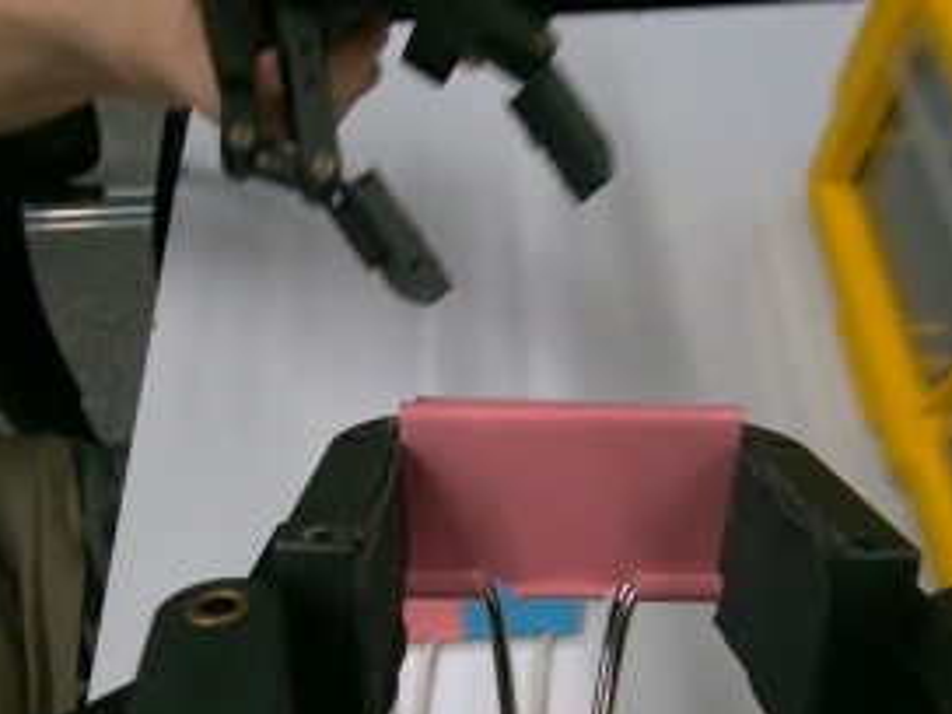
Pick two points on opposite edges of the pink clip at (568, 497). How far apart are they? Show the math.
True size ≈ 2.3 cm
Edges: (567, 595), (570, 403)
Size in pixels = √((570 - 567)² + (595 - 403)²) = 192 px
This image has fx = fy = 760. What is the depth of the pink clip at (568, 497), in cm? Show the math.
Depth = focal length × true size / size in pixels = 760 × 2.3 / 192 = 9.1 cm
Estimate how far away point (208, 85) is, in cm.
24.4
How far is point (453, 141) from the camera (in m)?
0.399
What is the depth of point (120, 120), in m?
1.305
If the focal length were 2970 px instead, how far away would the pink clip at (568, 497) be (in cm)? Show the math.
Depth = focal length × true size / size in pixels = 2970 × 2.3 / 192 = 35.6 cm
